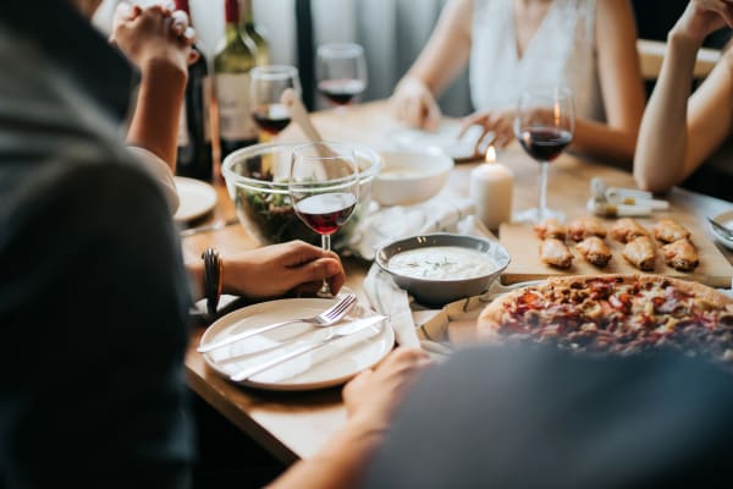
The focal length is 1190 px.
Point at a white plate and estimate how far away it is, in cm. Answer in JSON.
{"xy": [275, 340], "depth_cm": 137.7}
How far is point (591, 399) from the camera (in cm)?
96.9
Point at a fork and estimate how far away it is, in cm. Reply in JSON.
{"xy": [314, 320], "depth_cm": 140.6}
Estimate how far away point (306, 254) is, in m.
1.498
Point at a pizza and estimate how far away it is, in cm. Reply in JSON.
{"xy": [615, 317], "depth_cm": 136.6}
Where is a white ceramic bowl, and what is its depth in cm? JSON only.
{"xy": [447, 284], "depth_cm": 144.5}
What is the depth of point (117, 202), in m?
0.941
